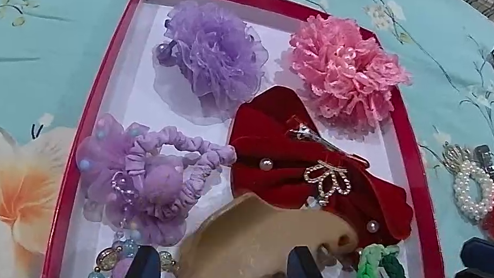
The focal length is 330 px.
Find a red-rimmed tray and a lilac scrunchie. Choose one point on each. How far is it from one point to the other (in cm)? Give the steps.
Red-rimmed tray: at (88, 118), depth ≈ 15.8 cm
Lilac scrunchie: at (142, 183), depth ≈ 14.3 cm
Gap in the image plane ≈ 4.6 cm
Depth gap = 15.8 - 14.3 = 1.5 cm
Straight-line distance = √(gap in the image plane² + depth gap²) = √(4.6² + 1.5²) = 4.8 cm
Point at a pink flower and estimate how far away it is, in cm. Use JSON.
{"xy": [346, 70], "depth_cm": 21.4}
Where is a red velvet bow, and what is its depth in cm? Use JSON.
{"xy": [307, 161], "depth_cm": 18.5}
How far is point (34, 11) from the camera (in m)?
0.211
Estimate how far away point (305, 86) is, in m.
0.240
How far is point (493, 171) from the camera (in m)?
0.264
